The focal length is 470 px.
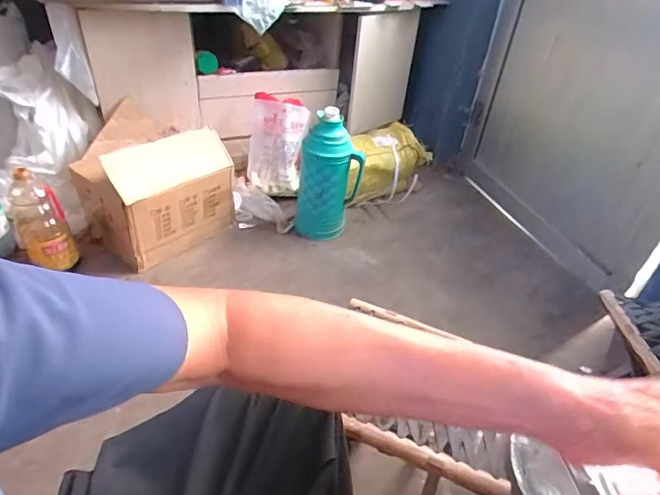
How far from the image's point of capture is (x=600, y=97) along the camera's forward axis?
1.315m

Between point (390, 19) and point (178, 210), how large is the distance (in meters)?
0.899

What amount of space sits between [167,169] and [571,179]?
3.734ft

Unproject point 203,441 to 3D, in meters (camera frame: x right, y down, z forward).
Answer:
(-0.121, 0.185, 0.436)

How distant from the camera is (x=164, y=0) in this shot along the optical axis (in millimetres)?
1132

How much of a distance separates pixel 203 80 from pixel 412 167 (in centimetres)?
70.4

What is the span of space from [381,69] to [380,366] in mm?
1547

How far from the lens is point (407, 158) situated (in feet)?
5.044

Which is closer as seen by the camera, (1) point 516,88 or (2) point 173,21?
(2) point 173,21

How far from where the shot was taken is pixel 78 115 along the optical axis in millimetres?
1272

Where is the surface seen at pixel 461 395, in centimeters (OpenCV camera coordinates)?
(8.5, 9.6, 29.9)

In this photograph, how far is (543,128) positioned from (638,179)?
37.6cm

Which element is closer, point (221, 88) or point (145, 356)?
point (145, 356)

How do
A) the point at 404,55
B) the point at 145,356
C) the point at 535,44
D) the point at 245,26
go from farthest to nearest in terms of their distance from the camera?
the point at 404,55
the point at 535,44
the point at 245,26
the point at 145,356

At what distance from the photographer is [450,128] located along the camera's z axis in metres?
1.740

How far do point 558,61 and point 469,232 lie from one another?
56.6cm

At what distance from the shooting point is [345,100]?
1530 mm

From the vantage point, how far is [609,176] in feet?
4.210

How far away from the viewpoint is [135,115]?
1.251 meters

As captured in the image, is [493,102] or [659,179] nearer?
[659,179]

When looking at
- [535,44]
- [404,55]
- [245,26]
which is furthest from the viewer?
[404,55]

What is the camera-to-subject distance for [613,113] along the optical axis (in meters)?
1.269

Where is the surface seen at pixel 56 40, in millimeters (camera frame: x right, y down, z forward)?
(-703, -529, 1212)
